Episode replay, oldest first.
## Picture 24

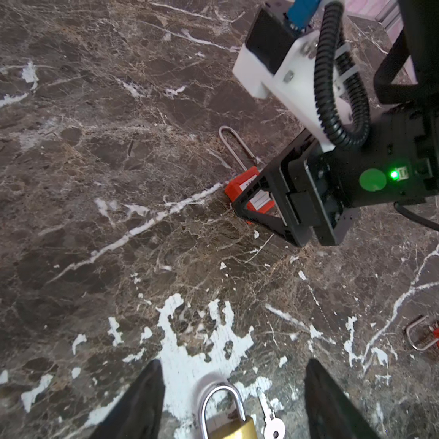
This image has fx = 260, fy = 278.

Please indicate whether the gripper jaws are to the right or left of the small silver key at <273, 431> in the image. Left
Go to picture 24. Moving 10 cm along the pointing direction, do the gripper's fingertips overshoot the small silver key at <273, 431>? Yep
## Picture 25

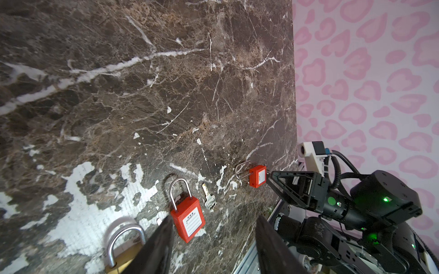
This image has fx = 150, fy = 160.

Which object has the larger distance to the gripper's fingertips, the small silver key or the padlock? The small silver key
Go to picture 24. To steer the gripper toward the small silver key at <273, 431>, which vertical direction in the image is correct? Down
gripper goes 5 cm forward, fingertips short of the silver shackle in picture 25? Yep
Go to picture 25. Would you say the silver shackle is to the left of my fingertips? Yep
